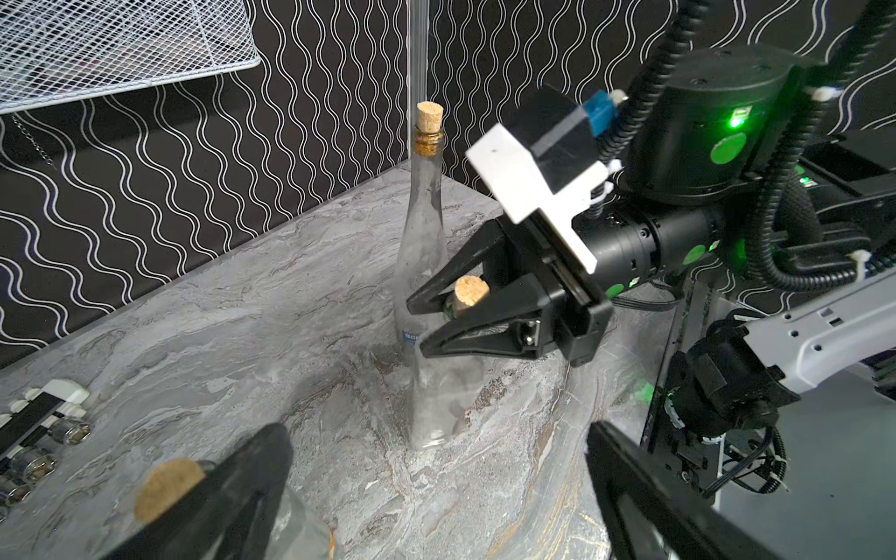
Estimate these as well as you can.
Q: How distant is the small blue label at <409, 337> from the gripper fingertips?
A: That's about 320 mm.
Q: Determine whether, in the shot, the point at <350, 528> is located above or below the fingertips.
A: In the shot, the point at <350, 528> is below the fingertips.
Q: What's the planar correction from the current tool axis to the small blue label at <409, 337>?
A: Move 42 mm to the left and 176 mm down.
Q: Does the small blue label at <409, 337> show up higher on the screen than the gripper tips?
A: Yes.
